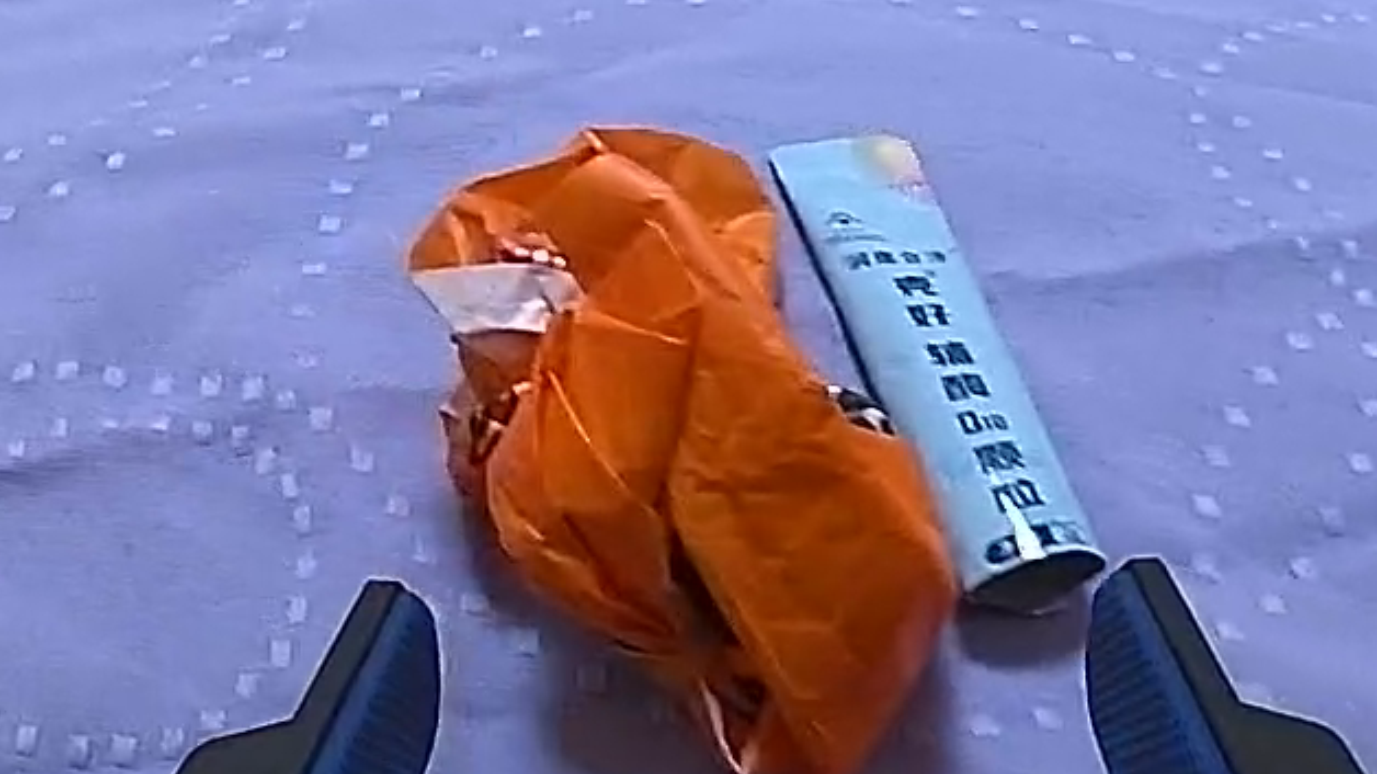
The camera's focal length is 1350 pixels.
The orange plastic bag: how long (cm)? 7.7 centimeters
